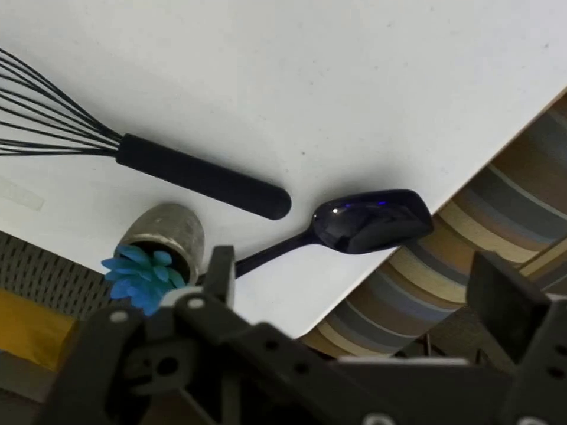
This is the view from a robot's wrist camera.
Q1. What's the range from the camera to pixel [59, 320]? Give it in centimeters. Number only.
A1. 63.8

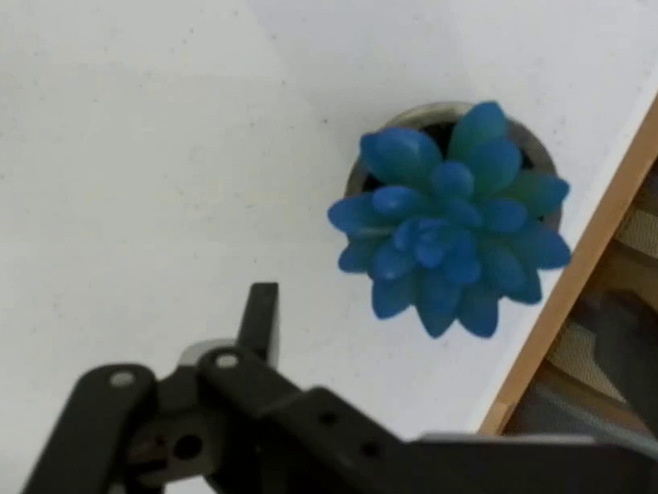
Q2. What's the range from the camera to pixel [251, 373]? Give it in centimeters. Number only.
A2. 11.1

